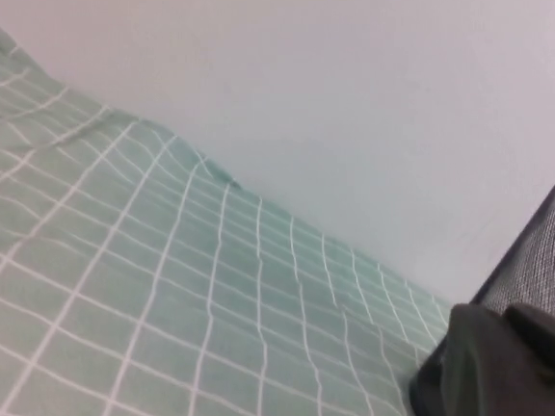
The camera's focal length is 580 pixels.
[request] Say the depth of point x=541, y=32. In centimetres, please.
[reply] 67.2 cm.
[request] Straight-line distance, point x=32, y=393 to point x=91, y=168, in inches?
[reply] 11.7 in.
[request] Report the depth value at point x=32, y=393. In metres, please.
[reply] 0.291 m.
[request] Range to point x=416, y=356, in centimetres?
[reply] 58.9 cm.
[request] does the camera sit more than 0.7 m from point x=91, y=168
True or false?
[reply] False.
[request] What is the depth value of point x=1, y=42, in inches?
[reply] 27.2 in.
